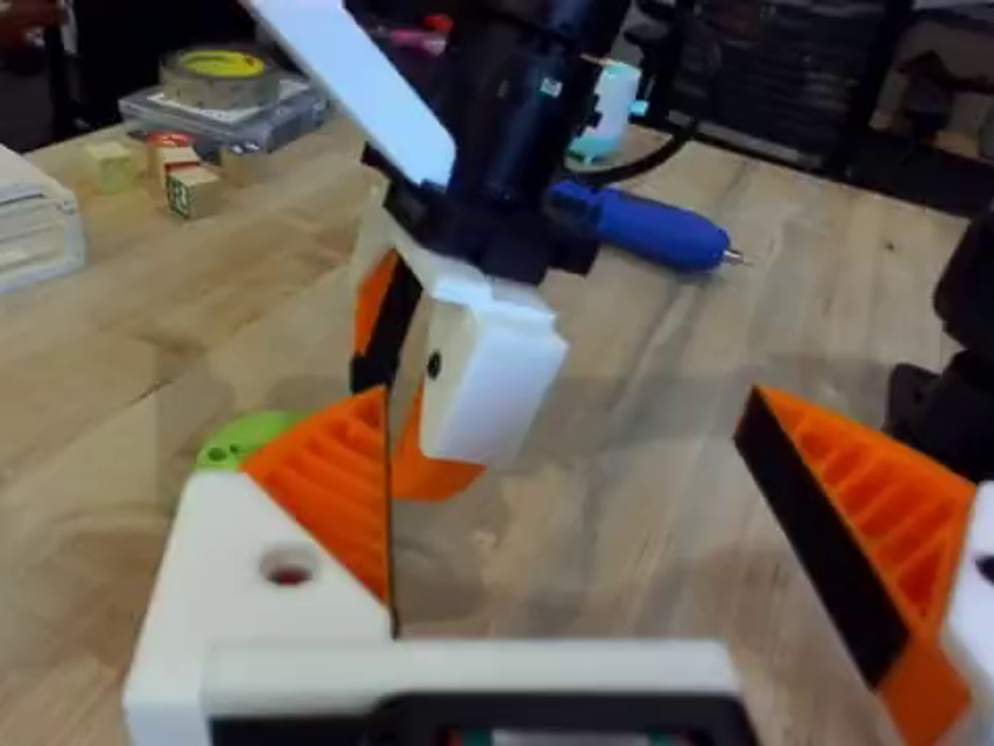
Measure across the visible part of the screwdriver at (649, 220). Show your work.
True size ≈ 4.4 cm
Endpoints: (638, 255), (656, 202)
Size in the image = √((656 − 638)² + (255 − 202)²) = 56 px
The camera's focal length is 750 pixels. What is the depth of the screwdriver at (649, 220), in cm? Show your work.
Distance = focal length × true size ÷ size in the image = 750 × 4.4 ÷ 56 = 58.9 cm
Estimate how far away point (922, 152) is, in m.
1.64
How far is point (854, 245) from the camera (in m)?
0.71
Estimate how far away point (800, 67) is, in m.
1.52
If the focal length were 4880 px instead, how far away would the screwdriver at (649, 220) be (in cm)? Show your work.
Distance = focal length × true size ÷ size in the image = 4880 × 4.4 ÷ 56 = 383.4 cm
